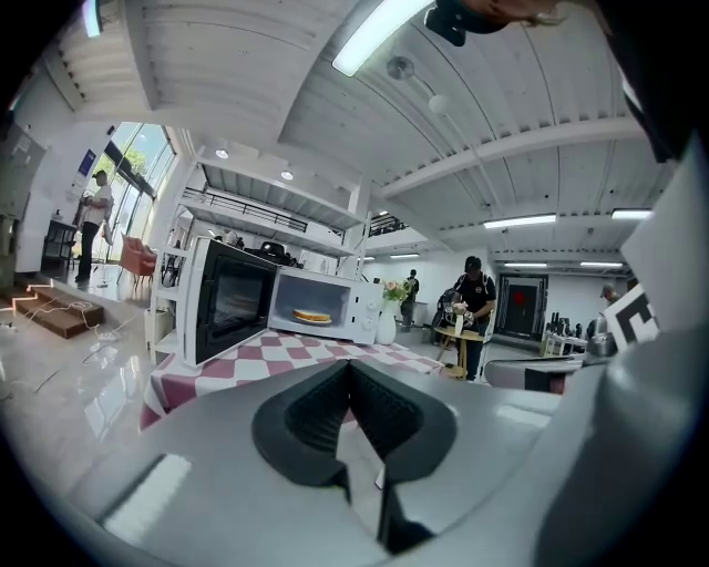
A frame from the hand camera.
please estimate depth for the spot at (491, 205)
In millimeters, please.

That's 2288 millimeters.

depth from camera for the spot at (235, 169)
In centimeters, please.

117.7 centimeters, roughly.

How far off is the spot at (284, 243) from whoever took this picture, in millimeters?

Looks like 1999 millimeters.

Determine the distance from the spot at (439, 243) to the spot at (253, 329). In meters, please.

Roughly 4.391 meters.

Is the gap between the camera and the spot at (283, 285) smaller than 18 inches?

Nope

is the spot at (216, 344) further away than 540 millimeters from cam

Nope

